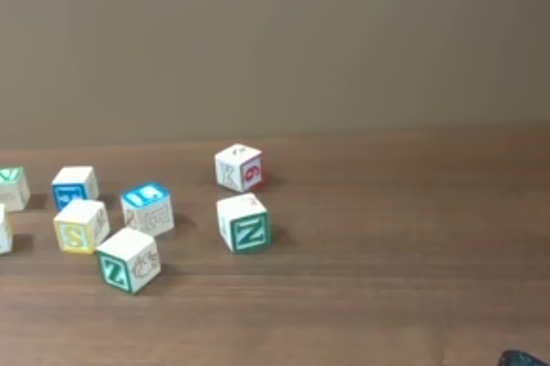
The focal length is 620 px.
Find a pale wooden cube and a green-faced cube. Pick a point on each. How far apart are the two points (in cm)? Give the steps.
Pale wooden cube: at (80, 223), depth ≈ 46.2 cm
Green-faced cube: at (244, 225), depth ≈ 44.6 cm
Difference in the image plane ≈ 12.2 cm
Depth difference = 46.2 - 44.6 = 1.6 cm
Straight-line distance = √(difference in the image plane² + depth difference²) = √(12.2² + 1.6²) = 12.3 cm
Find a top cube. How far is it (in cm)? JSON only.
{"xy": [240, 159], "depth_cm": 52.3}
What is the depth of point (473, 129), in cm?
59.4
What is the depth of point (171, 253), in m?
0.458
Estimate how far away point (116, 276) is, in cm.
42.3
